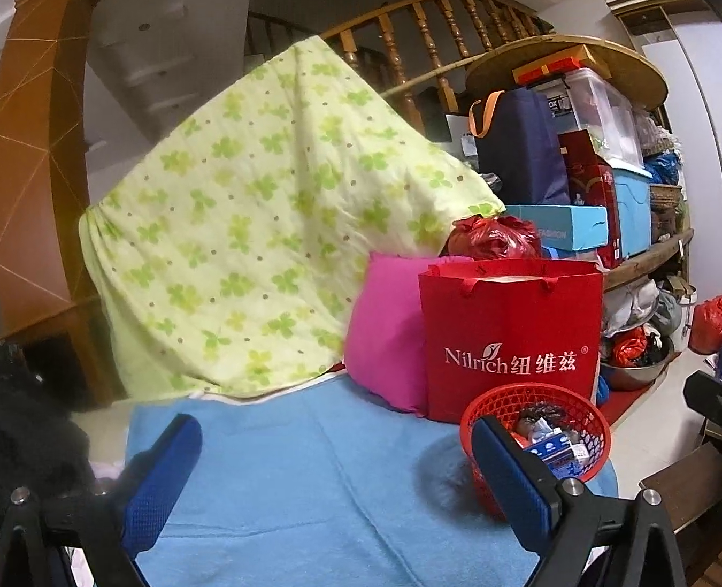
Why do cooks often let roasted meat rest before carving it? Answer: Resting helps the meat hold on to its juices when it is cut.
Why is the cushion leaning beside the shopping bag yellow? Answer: It isn't yellow; that cushion is bright pink.
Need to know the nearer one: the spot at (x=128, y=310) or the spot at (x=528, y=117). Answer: The spot at (x=528, y=117)
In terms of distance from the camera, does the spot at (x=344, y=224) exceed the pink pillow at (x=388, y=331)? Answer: Yep
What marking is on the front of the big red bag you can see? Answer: It has white lettering reading "Nilrich" followed by Chinese characters.
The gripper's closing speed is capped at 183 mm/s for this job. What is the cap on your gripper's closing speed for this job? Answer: My gripper's closing speed is capped at 183 mm/s.
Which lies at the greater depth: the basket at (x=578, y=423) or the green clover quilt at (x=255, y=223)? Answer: The green clover quilt
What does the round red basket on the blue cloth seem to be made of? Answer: Plastic
